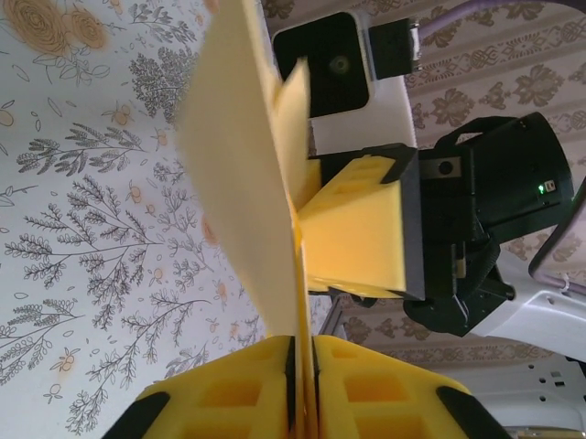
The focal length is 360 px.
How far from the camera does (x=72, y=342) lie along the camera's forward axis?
0.713 ft

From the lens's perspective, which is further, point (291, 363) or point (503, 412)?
point (503, 412)

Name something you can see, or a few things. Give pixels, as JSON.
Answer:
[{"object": "paper plane", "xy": [238, 165]}]

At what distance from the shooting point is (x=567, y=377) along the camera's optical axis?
1.172ft

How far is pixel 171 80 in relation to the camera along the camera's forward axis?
14.03 inches

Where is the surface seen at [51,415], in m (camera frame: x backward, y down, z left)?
(-0.199, 0.110, 0.138)

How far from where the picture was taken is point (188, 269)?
332 mm

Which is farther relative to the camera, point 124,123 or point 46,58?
point 124,123

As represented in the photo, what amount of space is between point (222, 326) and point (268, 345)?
0.996 feet

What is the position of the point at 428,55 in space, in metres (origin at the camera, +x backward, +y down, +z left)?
(-0.622, -0.290, -0.233)

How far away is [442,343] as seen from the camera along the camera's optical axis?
700mm

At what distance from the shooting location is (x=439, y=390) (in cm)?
6.3

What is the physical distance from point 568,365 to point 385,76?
0.380 metres

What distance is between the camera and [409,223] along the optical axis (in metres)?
0.117

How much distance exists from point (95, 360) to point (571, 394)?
42.7 cm

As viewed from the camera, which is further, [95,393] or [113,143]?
[113,143]

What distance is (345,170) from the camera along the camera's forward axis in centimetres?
13.1

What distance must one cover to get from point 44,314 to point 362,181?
20.1cm
